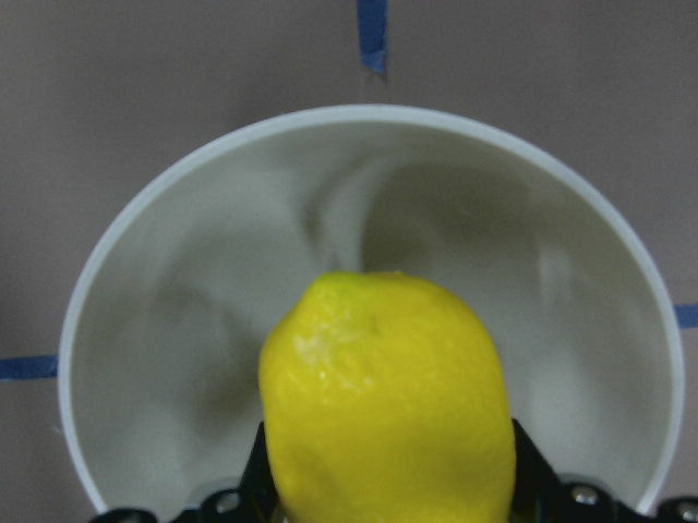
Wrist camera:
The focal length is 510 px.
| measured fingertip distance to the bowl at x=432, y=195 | 80 millimetres |
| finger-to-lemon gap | 50 millimetres |
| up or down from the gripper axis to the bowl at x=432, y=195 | up |
